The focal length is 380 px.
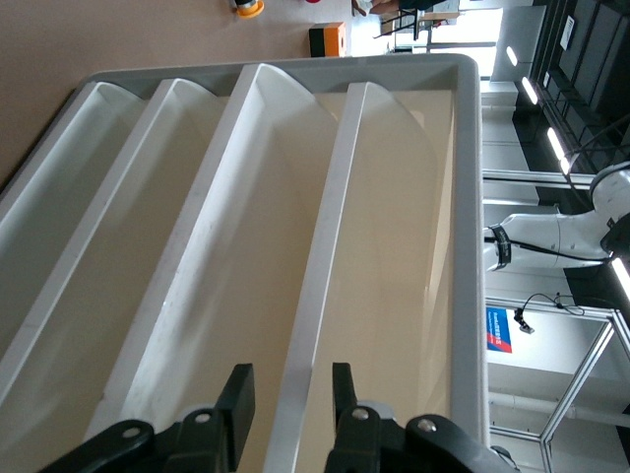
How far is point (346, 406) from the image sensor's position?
0.413ft

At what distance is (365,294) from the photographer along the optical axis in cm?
21.7

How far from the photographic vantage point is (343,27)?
0.834 m

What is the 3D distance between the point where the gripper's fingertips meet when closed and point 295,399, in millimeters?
18

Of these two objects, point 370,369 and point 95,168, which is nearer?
point 370,369

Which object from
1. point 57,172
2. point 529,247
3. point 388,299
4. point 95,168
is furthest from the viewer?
point 529,247

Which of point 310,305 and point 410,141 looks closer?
point 310,305

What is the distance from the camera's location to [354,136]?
0.709 ft

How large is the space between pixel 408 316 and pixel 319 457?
0.310 feet

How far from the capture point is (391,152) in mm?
233

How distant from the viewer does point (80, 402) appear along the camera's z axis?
7.79 inches

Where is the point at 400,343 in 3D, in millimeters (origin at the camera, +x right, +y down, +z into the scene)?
(47, 58, 216)

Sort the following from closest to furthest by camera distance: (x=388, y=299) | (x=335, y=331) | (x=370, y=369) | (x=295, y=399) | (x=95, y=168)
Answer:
(x=295, y=399)
(x=335, y=331)
(x=370, y=369)
(x=388, y=299)
(x=95, y=168)

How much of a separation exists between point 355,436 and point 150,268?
18.1cm

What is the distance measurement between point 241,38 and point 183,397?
1.665ft

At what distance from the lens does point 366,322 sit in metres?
0.214

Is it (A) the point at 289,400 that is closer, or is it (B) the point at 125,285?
(A) the point at 289,400

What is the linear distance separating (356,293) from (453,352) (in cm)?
7.2

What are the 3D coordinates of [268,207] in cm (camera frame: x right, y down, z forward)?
(-3.1, -2.1, 23.9)

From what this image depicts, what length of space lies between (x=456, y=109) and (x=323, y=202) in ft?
0.304

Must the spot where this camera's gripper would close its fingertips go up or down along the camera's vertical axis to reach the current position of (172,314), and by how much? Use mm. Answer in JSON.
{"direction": "up", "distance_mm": 30}

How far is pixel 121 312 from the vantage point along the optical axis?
222 millimetres

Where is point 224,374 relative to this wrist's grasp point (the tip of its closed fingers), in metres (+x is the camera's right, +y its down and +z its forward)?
(-0.037, 0.005, 0.027)

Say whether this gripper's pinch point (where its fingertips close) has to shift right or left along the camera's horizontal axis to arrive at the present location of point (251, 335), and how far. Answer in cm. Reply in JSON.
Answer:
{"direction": "left", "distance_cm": 2.7}

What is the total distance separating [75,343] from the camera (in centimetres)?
19.8

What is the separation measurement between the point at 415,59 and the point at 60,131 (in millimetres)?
241

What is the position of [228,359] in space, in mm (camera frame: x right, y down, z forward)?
(-46, 61, 195)
